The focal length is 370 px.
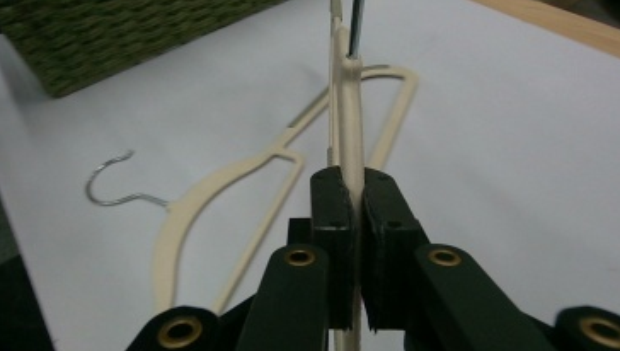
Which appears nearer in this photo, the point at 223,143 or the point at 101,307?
the point at 101,307

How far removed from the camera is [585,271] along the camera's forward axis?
0.707ft

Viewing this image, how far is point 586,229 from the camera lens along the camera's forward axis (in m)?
0.23

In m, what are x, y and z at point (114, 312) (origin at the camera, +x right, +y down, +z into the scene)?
(-0.115, 0.081, 0.220)

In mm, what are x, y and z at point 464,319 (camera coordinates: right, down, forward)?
(23, 21, 54)

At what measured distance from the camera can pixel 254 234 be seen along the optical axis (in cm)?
24.7

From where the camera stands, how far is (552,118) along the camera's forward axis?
0.30 m

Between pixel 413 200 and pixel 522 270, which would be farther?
pixel 413 200

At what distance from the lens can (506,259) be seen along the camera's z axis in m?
0.22

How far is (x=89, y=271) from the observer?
0.780ft

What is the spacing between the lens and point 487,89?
1.067 ft

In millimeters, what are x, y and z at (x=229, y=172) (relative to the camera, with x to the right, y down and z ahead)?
(-61, -2, 281)

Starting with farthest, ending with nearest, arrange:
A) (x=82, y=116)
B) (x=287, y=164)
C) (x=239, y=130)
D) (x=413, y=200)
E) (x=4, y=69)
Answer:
1. (x=4, y=69)
2. (x=82, y=116)
3. (x=239, y=130)
4. (x=287, y=164)
5. (x=413, y=200)

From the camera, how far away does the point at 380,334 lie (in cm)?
20.2

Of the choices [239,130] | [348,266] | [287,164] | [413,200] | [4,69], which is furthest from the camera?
[4,69]

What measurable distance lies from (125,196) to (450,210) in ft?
0.77

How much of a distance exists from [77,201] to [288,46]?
0.797 ft

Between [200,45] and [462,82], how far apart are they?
27.2 cm

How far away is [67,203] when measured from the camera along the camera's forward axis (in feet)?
0.90

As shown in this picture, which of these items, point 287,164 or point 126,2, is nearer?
point 287,164

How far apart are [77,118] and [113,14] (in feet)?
0.34

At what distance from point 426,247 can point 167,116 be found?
30.4 cm

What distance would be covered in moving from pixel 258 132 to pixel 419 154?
5.19 inches
